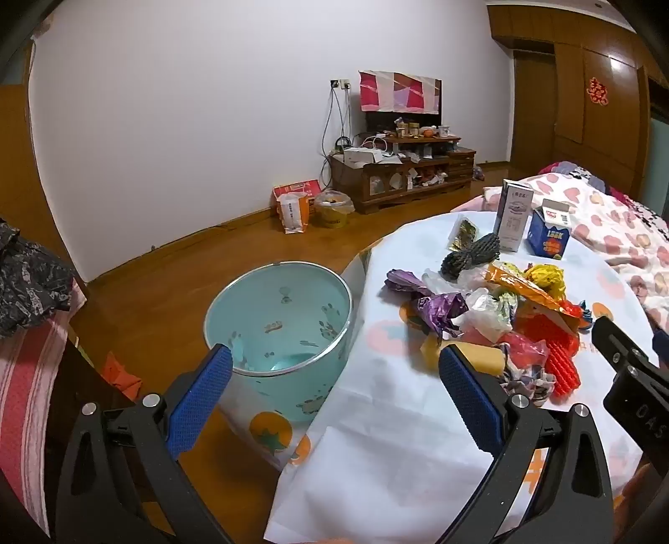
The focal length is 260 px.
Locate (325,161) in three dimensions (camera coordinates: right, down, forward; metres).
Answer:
(-0.075, -0.963, 2.038)

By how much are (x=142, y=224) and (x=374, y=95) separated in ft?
6.86

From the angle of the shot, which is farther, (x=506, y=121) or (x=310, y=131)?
(x=506, y=121)

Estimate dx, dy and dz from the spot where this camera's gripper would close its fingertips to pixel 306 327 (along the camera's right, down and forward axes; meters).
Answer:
(-0.057, 0.071, 0.387)

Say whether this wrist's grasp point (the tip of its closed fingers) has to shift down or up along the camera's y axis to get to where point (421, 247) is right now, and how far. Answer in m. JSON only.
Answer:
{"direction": "up", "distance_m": 0.081}

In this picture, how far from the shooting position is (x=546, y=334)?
0.23m

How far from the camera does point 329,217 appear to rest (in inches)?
68.60

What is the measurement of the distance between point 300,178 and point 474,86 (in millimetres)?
2591

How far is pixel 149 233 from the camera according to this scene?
1.62 meters

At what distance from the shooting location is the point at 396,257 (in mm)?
411

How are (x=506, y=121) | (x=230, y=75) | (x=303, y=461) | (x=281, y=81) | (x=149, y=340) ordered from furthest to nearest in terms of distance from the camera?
(x=506, y=121) > (x=281, y=81) > (x=230, y=75) > (x=149, y=340) > (x=303, y=461)

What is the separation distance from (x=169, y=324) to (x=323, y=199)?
1283 mm

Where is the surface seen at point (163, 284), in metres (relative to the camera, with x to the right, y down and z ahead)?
(-1.141, 0.060, 1.450)

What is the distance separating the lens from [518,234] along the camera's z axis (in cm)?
39.2

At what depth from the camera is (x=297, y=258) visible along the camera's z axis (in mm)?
1549

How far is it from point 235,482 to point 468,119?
379.7 centimetres

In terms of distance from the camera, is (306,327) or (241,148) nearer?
(306,327)

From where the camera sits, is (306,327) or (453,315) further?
(306,327)

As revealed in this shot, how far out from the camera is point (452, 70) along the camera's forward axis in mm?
2001

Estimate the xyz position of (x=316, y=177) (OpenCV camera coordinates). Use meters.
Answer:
(-0.157, -0.827, 2.080)

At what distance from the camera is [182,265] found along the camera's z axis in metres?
1.61

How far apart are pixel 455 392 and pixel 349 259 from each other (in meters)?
1.43

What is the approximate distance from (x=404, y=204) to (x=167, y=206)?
1899mm

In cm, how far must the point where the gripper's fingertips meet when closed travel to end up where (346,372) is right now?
15.6

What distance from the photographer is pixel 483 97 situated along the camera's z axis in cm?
238.9

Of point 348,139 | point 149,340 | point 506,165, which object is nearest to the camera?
point 149,340

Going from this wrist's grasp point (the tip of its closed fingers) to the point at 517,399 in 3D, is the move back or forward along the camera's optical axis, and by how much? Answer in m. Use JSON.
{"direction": "back", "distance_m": 0.069}
